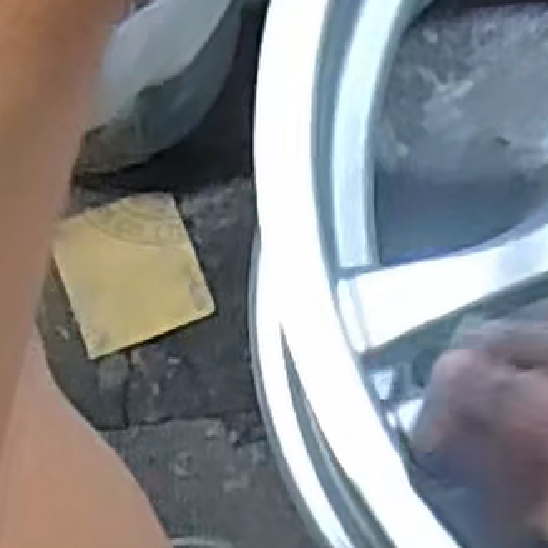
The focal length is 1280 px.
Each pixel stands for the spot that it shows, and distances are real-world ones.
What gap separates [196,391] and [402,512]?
265 millimetres

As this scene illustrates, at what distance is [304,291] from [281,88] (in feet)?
0.227

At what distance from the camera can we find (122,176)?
0.661 m

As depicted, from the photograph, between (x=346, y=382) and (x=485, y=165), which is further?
(x=485, y=165)

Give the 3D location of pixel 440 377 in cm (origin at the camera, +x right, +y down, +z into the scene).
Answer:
(5.4, 3.4, 42.0)

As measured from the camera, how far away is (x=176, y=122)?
63.6cm

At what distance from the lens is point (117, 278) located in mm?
654

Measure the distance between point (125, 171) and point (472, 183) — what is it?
176mm

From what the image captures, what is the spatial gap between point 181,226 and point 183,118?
56mm

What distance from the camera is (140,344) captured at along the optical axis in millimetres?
652

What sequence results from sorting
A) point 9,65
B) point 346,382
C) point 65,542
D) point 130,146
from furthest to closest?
point 130,146, point 346,382, point 65,542, point 9,65

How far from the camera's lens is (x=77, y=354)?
25.56 inches

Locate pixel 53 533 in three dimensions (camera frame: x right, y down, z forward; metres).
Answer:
(-0.044, 0.052, 0.253)

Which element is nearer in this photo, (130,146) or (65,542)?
(65,542)

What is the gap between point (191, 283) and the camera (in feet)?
2.151

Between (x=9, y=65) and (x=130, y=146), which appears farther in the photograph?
(x=130, y=146)

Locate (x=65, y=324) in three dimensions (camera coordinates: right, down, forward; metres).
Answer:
(-0.107, 0.026, 0.652)

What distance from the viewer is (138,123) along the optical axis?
0.621m

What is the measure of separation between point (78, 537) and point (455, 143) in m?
0.447

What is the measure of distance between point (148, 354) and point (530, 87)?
239 mm

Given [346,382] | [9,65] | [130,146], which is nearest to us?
[9,65]

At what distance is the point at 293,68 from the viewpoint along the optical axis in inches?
17.20

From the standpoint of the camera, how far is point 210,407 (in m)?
0.651
